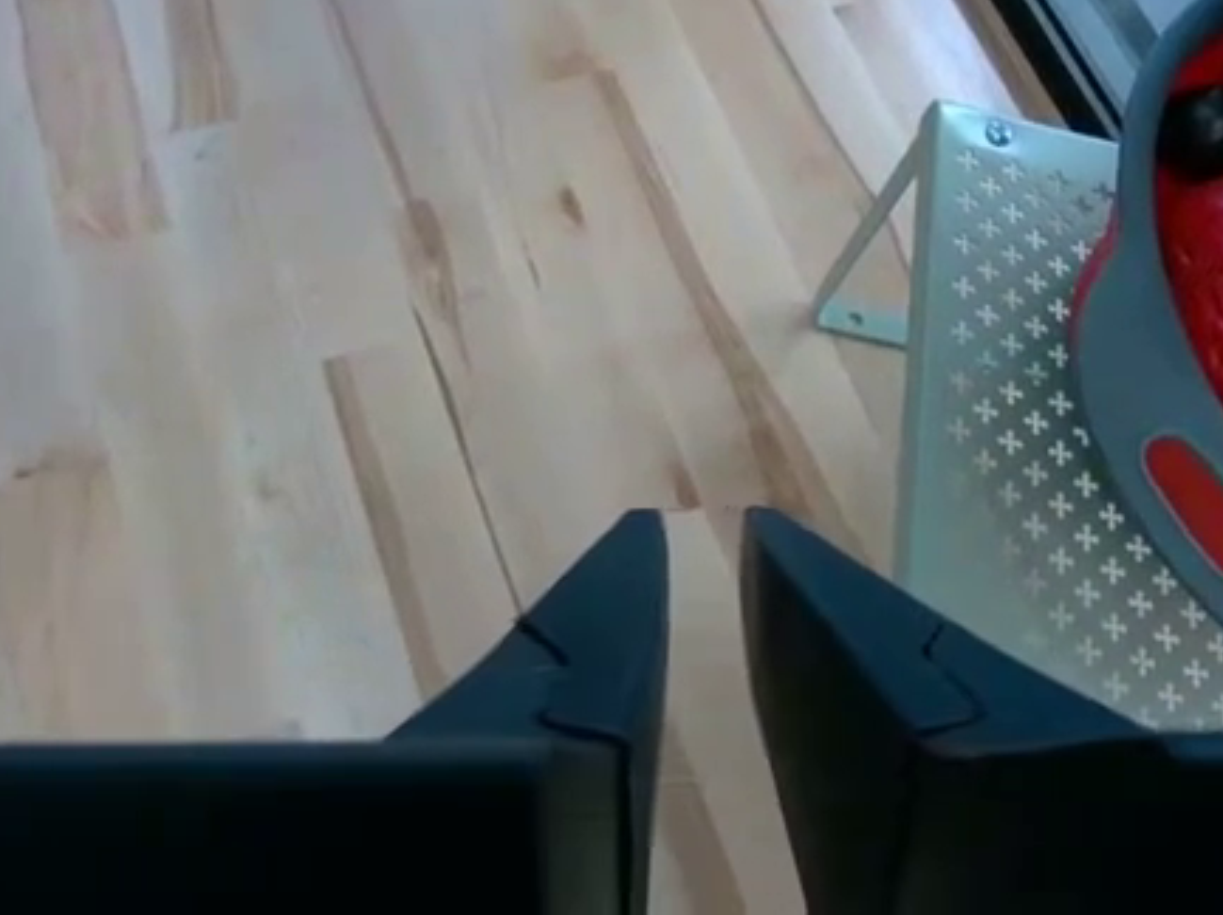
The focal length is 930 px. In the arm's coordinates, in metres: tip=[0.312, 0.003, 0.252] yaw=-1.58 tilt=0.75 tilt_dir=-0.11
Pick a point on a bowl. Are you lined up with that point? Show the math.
Bowl: pixel (1204, 504)
Where the gripper would land if lowered vertically: (600, 708)
Error right in the image: about 0.107 m
Error up in the image: about 0.024 m
Image right, in the arm's axes = (cos(yaw), sin(yaw)) = (cos(-1.58), sin(-1.58)) = (-0.009, -1.000)
Image up, in the arm's axes = (-sin(yaw), cos(yaw)) = (1.000, -0.009)
Move = error right * image right + error up * image up = 0.107 * (-0.009, -1.000) + 0.024 * (1.000, -0.009) = (0.023, -0.107) m
Target = tip + move = (0.312, 0.003) + (0.023, -0.107) = (0.335, -0.104) m
Distance to move = sqrt(0.023^2 + (-0.107)^2) = 0.109 m
Lined up (within 0.02 m)? 0.109 >= 0.02, so no
